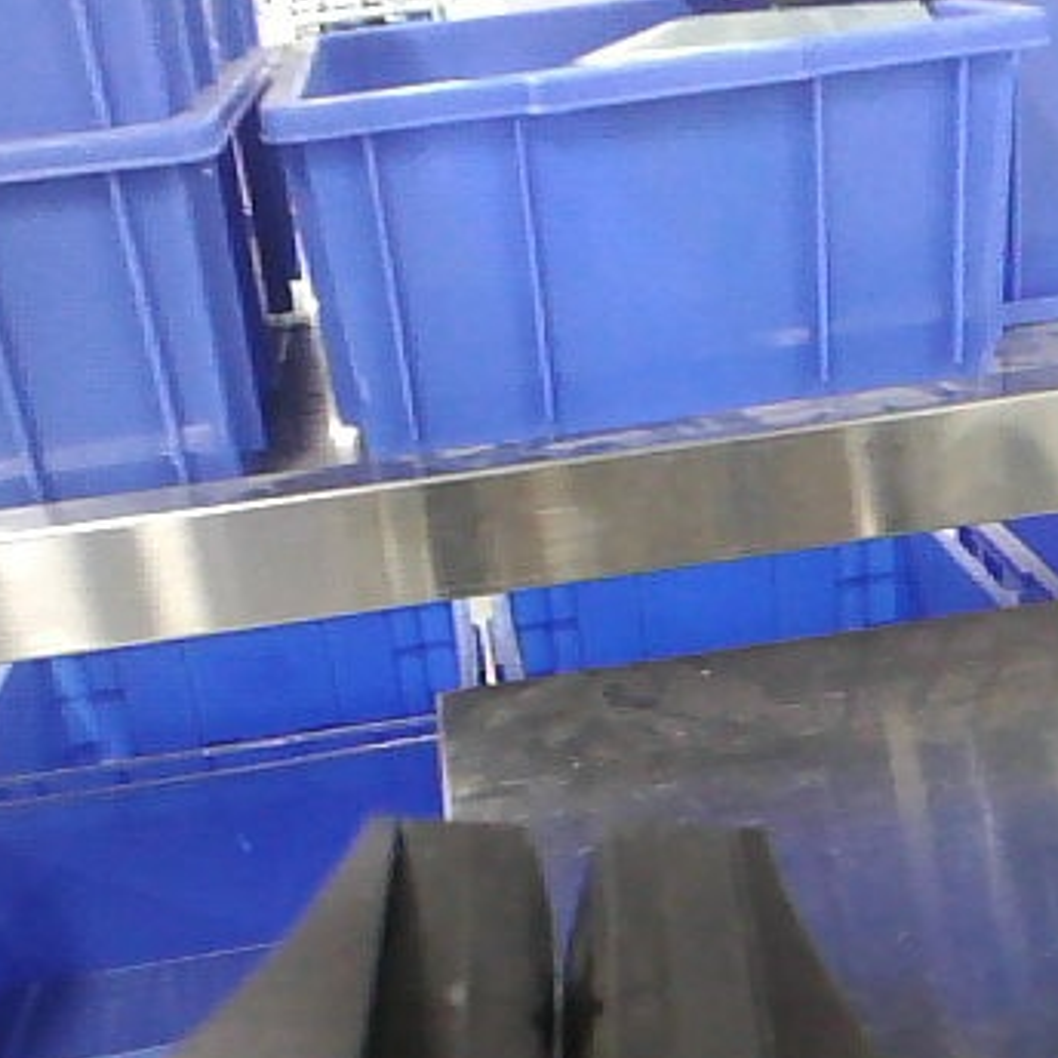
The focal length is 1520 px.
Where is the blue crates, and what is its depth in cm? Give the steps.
Pixel: (647, 201)
Edge pixels: (308, 252), (1007, 165)
Span in pixels = √((1007 - 308)² + (252 - 165)²) = 704 px
Actual span ≈ 31.7 cm
Distance = focal length × actual span / span in pixels = 1520 × 31.7 / 704 = 68.4 cm
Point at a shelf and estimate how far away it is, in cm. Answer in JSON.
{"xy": [801, 490], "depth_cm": 67.2}
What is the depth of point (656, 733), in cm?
63.4
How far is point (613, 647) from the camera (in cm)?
141.4
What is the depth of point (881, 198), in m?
0.690
